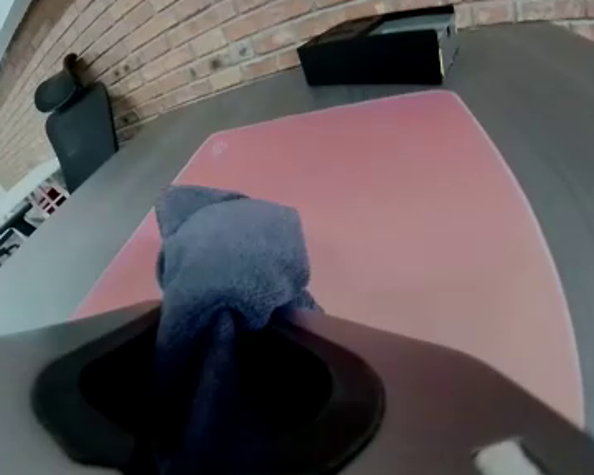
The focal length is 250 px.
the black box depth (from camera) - 327 millimeters
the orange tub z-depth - can't see any orange tub
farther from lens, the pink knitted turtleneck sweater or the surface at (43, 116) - no pink knitted turtleneck sweater in view
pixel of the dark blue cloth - (230, 248)
